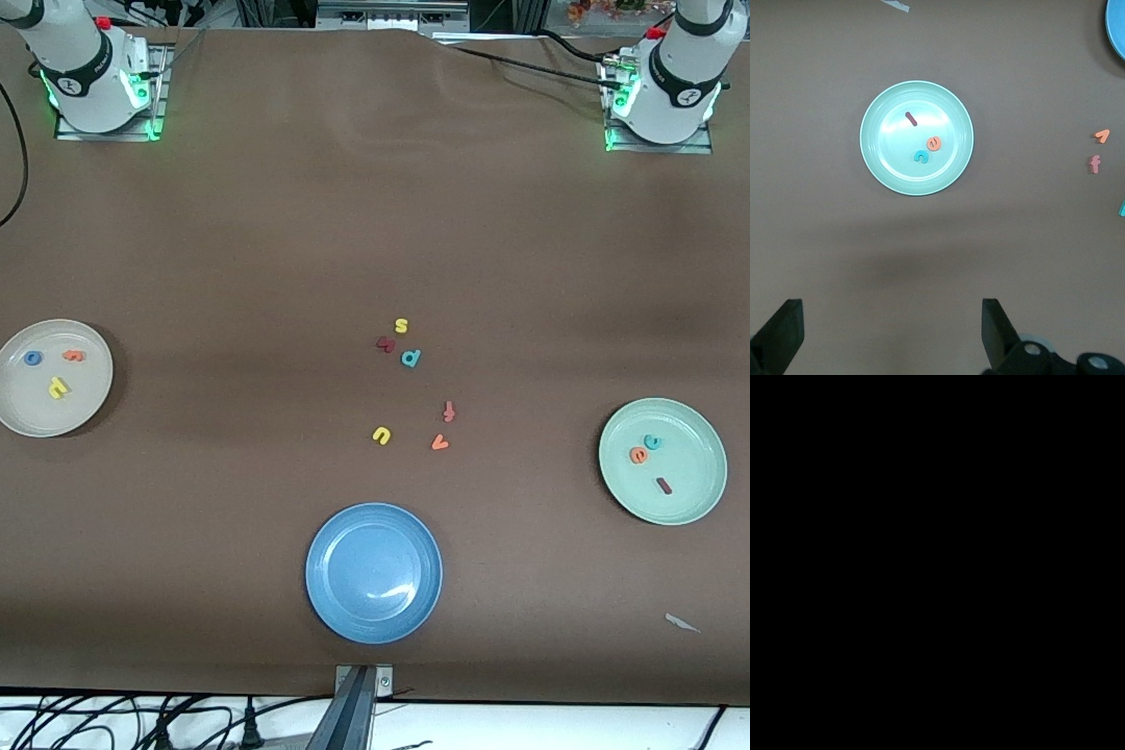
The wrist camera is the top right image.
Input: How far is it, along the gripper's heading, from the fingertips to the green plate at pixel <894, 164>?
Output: approx. 15.4 inches
